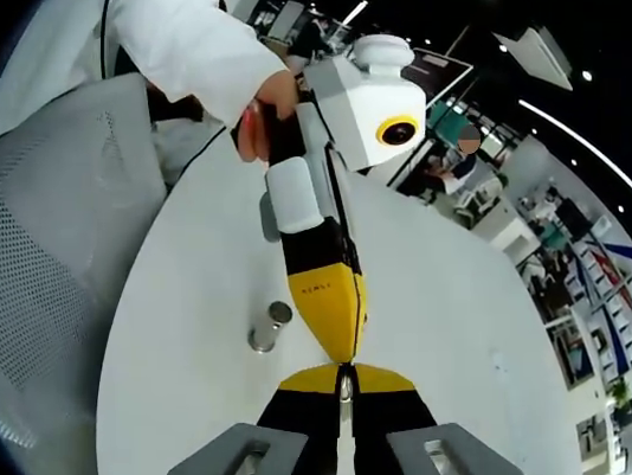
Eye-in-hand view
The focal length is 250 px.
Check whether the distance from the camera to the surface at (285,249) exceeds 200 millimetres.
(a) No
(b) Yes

a

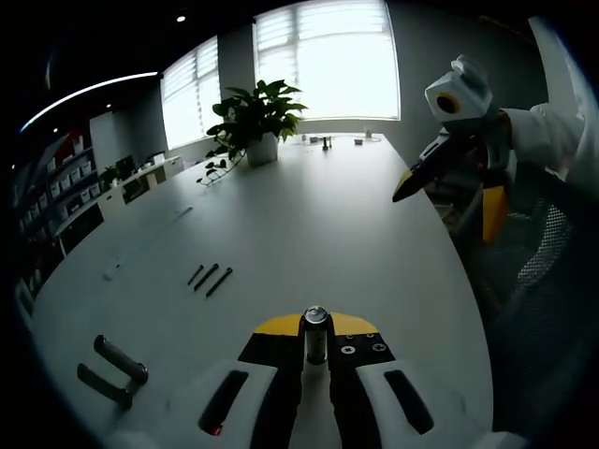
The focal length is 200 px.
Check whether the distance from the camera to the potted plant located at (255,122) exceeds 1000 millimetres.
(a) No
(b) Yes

a

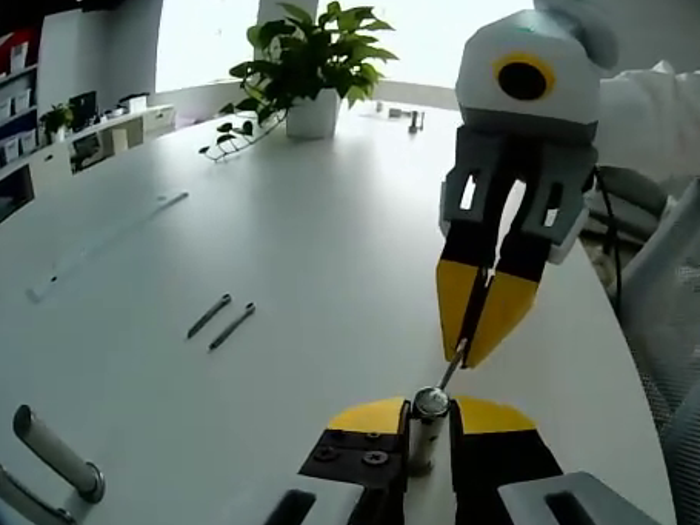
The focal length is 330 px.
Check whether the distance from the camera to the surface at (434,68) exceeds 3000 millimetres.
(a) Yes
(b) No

b

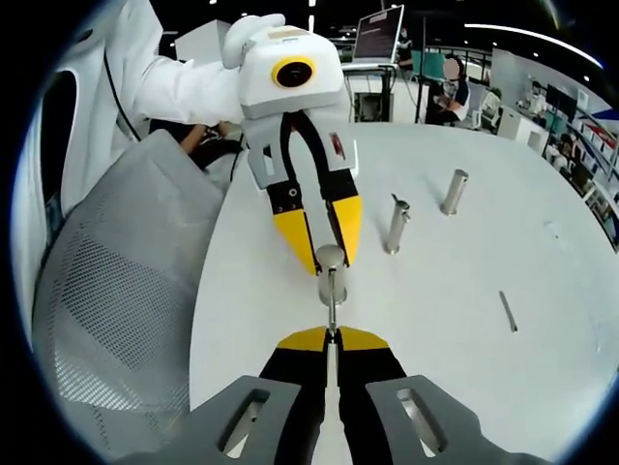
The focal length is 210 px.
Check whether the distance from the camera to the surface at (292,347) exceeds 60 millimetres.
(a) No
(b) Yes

b

